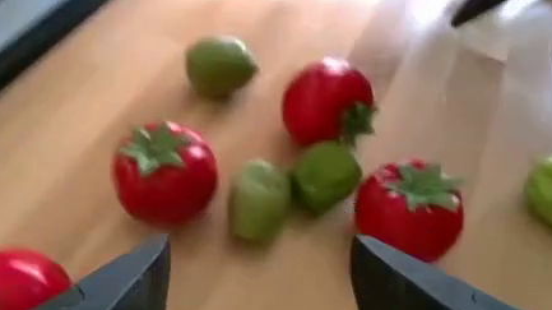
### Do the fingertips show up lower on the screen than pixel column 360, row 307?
Nope

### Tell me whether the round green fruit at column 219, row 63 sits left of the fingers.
Yep

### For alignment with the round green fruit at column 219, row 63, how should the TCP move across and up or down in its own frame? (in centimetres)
Left by 1.6 centimetres; up by 3.2 centimetres

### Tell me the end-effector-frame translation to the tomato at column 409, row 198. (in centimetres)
Right by 9.8 centimetres; down by 3.7 centimetres; forward by 12.9 centimetres

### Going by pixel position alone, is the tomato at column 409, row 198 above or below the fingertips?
Above

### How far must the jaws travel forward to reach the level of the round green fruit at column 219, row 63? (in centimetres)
24.6 centimetres

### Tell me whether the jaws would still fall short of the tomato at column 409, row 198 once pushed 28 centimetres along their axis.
Nope

